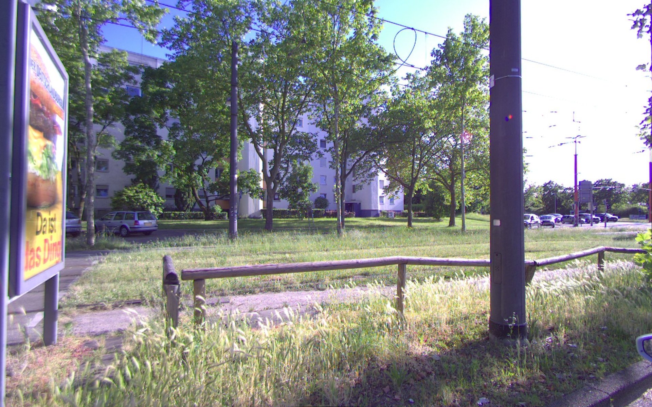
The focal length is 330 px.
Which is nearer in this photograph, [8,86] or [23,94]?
[8,86]

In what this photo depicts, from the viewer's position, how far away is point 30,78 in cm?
250

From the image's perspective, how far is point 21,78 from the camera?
2.24m

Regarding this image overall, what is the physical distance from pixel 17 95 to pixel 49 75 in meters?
1.06

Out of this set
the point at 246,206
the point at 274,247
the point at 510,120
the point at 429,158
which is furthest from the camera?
the point at 246,206

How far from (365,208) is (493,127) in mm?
49994

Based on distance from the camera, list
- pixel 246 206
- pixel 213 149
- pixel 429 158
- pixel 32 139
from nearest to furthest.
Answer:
pixel 32 139
pixel 213 149
pixel 429 158
pixel 246 206

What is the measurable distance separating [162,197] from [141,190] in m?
2.26

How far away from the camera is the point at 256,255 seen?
9683 mm

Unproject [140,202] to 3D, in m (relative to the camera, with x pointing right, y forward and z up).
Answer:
(-19.23, 34.25, 0.36)

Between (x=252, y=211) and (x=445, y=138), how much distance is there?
24.6m

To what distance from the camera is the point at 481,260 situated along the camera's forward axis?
4.44 metres

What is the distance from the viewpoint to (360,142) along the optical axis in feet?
102

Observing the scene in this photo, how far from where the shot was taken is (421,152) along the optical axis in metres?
32.8

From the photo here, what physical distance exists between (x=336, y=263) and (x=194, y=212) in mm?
32427

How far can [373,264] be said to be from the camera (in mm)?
8268

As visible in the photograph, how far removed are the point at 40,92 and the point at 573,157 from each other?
6008 cm

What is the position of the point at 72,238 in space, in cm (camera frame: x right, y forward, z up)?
(-890, 1163, -110)

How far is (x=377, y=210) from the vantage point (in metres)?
54.3

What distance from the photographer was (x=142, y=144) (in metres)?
32.2

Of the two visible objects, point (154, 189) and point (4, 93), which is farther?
point (154, 189)

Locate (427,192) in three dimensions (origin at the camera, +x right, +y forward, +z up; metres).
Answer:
(15.01, 50.62, 1.95)

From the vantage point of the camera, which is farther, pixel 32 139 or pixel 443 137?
pixel 443 137
